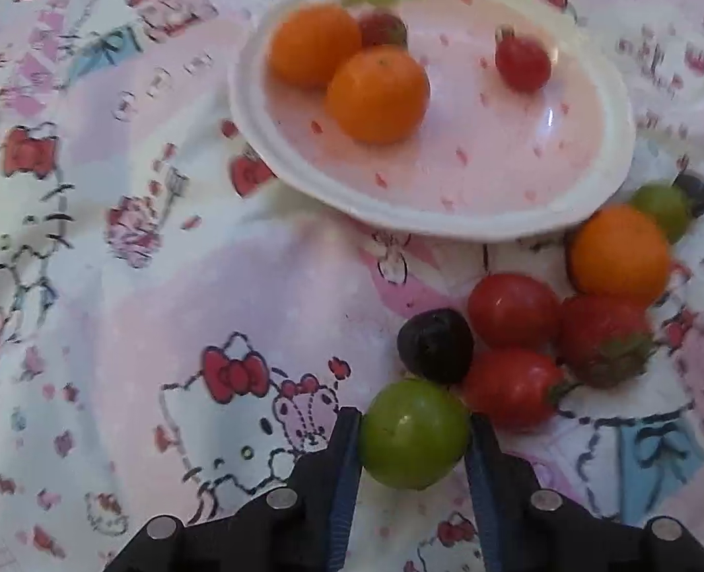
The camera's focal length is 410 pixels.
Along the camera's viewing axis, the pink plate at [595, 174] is 152 mm out.
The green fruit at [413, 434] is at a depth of 95 mm.
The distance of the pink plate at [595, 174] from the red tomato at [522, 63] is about 73 mm.
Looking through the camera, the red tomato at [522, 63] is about 175 mm away.
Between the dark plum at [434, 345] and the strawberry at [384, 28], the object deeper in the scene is the strawberry.
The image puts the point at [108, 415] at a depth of 123 mm.
